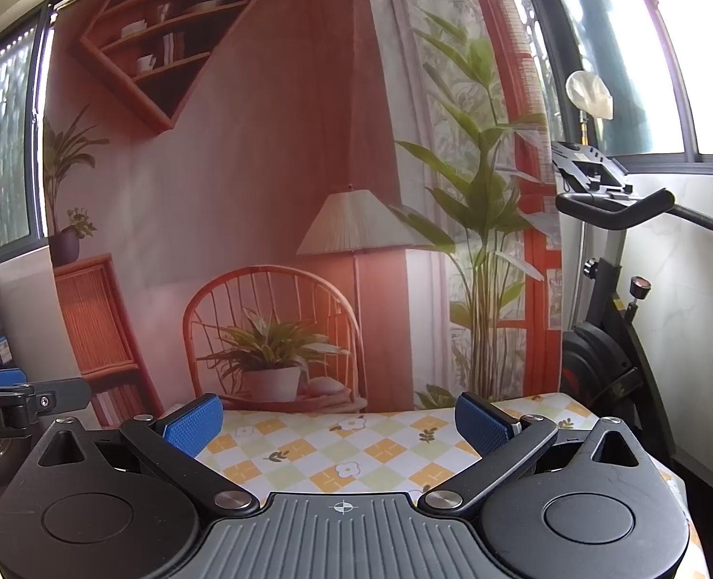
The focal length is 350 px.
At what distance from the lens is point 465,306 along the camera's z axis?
2.585ft

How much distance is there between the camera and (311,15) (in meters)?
0.614

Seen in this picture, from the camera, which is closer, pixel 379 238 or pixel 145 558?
pixel 145 558

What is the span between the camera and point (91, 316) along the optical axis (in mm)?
710

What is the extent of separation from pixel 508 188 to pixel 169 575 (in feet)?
2.738

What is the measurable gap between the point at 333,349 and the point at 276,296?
178mm

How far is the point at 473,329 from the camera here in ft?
2.616

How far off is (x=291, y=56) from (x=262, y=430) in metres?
0.784

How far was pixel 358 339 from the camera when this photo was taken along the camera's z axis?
798 mm

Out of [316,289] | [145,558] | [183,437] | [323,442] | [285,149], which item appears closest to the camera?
[145,558]

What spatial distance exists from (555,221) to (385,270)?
1.415 ft

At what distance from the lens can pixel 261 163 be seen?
0.680m

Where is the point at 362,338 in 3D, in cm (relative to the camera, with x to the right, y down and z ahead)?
(1.5, 10.9, 79.8)

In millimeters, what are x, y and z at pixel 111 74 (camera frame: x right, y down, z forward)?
(-571, -528, 589)

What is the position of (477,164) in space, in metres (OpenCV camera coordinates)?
(0.266, -0.274, 0.721)

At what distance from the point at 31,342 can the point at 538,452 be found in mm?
1719

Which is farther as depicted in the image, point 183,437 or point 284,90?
point 284,90

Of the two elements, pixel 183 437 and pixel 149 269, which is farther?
pixel 149 269

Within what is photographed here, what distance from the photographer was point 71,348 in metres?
0.715

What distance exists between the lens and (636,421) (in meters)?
0.638

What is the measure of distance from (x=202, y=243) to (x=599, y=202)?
867 millimetres

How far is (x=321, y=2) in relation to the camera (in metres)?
0.609

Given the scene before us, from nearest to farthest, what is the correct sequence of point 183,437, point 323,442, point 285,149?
point 183,437 → point 323,442 → point 285,149
